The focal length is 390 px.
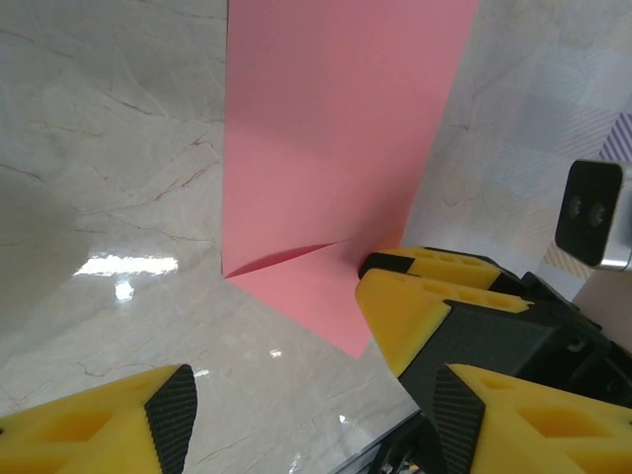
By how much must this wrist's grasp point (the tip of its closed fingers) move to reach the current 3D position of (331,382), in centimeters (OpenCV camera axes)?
(1.2, 5.5, 15.0)

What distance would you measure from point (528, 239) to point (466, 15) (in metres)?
0.380

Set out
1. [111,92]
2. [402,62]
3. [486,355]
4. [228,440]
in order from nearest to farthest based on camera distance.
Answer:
[111,92]
[486,355]
[402,62]
[228,440]

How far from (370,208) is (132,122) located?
114 mm

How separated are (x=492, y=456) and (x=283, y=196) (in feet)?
0.326

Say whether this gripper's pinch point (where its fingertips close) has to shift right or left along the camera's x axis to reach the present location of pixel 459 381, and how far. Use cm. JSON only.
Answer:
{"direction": "right", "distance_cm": 3.0}

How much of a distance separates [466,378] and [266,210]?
85mm

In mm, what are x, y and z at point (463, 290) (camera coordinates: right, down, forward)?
(59, 20, 150)

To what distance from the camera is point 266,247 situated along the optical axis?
0.145 metres

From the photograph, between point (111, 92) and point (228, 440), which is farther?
point (228, 440)

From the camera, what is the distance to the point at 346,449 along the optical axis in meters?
0.321

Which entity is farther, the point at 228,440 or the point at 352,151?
the point at 228,440

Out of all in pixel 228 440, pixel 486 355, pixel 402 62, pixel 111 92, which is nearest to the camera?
pixel 111 92

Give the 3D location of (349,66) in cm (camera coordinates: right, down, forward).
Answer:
(1.4, -6.1, 13.7)

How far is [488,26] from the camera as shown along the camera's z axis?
19.2cm

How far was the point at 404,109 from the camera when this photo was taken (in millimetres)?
172

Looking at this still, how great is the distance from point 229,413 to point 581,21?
1.153ft

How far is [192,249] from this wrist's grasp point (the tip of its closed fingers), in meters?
0.058

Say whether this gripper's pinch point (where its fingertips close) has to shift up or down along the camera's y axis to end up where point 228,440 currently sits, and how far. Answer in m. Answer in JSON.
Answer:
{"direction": "down", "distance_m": 0.063}

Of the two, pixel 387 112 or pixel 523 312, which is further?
pixel 387 112

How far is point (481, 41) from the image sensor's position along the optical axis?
0.637 feet

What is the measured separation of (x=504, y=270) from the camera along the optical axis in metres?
0.185

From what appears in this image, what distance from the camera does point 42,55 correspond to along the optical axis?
77 mm

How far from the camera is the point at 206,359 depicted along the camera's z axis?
15.1cm

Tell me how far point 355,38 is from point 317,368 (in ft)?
0.554

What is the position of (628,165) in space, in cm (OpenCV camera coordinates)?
(12.0, -2.8, 14.5)

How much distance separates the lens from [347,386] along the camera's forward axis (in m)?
0.264
